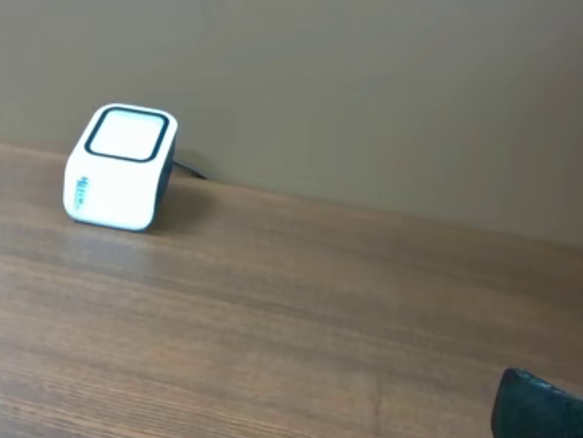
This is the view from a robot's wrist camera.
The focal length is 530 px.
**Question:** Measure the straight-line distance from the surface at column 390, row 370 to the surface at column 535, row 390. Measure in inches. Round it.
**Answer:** approximately 13in

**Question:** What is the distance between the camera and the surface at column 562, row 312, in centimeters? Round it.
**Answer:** approximately 52cm

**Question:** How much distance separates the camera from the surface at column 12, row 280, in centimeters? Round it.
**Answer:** approximately 40cm

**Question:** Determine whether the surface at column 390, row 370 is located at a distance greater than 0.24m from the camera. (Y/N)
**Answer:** Y

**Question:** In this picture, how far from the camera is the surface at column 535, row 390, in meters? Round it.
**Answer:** approximately 0.09m

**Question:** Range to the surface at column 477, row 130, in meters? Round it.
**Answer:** approximately 0.60m

